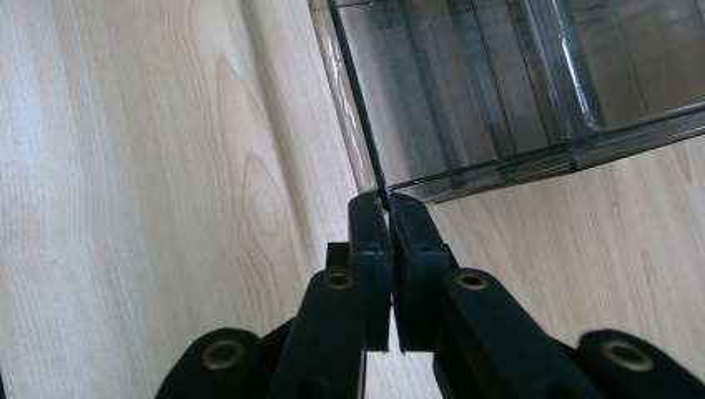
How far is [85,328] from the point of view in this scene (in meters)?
0.172

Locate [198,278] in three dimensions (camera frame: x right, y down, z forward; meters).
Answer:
(-0.078, 0.040, 0.183)

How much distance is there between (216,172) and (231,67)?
0.192 ft

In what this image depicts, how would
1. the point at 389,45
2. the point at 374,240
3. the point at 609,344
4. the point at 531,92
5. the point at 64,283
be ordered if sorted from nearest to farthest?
the point at 609,344 → the point at 374,240 → the point at 531,92 → the point at 64,283 → the point at 389,45

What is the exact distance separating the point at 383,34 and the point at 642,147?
14.9cm

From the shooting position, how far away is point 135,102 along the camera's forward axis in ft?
0.611

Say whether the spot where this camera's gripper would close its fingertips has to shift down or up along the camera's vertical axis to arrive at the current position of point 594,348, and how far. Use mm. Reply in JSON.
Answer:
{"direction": "down", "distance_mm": 16}

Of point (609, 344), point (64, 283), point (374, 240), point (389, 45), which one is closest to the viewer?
point (609, 344)

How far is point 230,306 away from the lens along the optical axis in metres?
0.184

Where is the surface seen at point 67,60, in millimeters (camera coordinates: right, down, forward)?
(-145, -71, 183)

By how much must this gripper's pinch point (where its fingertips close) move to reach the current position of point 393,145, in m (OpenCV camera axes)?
(0.015, -0.038, 0.096)

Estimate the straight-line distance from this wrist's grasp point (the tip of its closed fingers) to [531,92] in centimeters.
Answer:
6.6

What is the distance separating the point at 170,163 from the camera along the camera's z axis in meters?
0.186

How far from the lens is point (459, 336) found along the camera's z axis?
0.201ft

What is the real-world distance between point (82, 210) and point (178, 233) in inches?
1.84

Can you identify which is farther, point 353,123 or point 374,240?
point 353,123

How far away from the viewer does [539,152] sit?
12.0 centimetres

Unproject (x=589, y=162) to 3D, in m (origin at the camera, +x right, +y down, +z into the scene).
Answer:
(0.072, -0.011, 0.109)

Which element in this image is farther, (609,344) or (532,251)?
(532,251)

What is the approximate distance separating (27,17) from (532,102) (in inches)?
9.42

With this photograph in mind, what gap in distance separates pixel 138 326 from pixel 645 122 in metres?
0.225

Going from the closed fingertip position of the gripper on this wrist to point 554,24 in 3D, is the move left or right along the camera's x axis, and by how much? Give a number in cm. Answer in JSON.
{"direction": "right", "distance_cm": 5.4}

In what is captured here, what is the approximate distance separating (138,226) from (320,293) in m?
0.151

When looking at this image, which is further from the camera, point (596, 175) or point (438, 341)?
point (596, 175)

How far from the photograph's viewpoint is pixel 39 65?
0.180 metres

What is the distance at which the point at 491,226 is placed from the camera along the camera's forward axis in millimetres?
214

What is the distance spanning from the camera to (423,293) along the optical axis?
7.8cm
